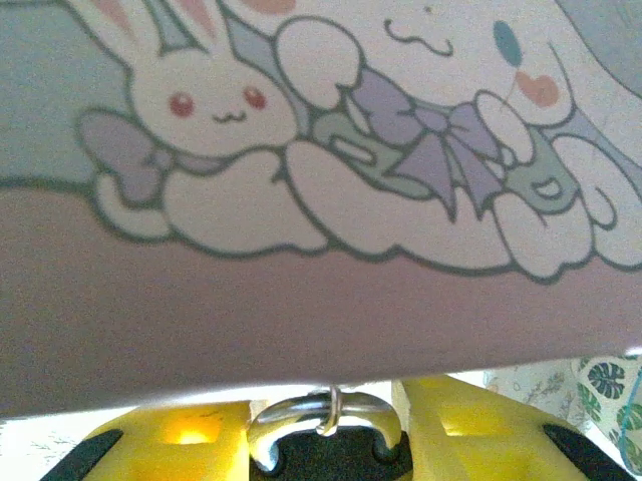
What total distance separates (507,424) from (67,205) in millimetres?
73

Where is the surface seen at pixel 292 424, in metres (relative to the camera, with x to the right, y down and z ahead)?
(-0.007, 0.037, 0.079)

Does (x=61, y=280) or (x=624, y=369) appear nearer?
(x=61, y=280)

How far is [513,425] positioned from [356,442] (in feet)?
0.110

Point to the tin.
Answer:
[321, 150]

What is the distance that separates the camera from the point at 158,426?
2.64 inches

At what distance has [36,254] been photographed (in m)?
0.047

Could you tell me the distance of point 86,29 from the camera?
2.07 inches

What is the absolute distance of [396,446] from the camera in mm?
79

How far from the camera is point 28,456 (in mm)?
148

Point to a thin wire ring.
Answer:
(335, 410)

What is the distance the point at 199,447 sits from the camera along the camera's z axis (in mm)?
60

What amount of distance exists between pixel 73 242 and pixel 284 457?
0.061 m

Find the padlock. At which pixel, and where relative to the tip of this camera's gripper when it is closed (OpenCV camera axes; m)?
[292,415], offset (-0.008, 0.001, -0.014)

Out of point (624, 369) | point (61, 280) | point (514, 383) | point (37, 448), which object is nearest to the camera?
point (61, 280)

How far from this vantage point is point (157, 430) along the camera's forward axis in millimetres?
66

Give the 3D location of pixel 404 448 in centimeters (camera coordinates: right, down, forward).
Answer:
(1.6, 4.0, 7.5)

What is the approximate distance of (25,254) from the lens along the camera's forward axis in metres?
0.047

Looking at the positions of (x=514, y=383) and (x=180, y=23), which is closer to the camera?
(x=180, y=23)
